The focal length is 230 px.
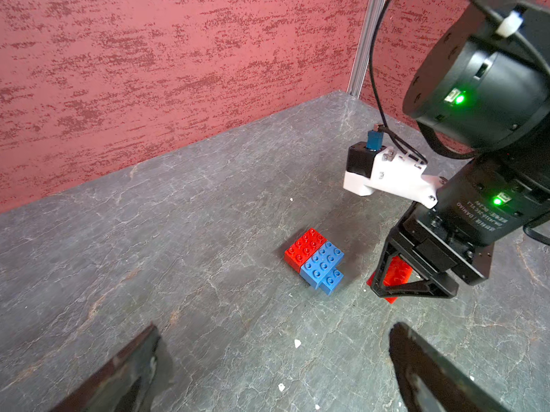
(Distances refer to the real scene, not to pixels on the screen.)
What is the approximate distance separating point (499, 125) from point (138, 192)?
51.7cm

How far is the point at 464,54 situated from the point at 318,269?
261mm

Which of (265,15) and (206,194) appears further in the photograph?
(265,15)

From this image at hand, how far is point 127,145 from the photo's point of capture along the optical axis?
498 millimetres

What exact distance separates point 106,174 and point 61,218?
0.128 metres

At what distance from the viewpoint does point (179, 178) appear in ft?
1.603

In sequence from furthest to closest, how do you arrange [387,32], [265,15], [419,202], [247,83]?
[387,32] > [247,83] > [265,15] > [419,202]

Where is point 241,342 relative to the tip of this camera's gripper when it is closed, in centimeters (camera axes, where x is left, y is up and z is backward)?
(4.3, -11.5, -20.5)

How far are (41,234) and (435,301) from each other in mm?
638

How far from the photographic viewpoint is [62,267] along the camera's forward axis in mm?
356

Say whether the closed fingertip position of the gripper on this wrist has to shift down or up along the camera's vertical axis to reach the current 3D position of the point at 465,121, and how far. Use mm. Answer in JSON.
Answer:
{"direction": "up", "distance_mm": 99}

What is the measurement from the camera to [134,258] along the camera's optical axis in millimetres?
370

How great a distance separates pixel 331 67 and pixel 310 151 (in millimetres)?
316

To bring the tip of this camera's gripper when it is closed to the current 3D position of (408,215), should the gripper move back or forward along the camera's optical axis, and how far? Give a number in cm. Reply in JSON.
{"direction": "forward", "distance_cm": 11.0}

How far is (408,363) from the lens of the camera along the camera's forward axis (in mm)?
83

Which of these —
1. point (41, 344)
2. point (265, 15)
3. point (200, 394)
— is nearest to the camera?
point (200, 394)

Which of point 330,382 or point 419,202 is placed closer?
point 419,202

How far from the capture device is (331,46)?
657 mm

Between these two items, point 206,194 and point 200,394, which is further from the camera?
point 206,194

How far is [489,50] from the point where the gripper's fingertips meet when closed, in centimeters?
17.4

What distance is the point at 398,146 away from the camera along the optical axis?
0.747 feet

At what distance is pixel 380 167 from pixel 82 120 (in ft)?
1.668

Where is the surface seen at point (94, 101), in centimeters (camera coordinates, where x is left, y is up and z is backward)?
(32.3, 17.7, -41.6)

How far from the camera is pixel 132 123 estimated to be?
18.73 inches

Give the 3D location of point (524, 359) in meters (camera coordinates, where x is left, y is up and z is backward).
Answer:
(-0.322, -0.185, -0.298)

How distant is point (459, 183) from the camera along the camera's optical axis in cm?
18.5

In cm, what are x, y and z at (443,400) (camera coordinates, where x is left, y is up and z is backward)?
(-4.9, -5.2, -6.7)
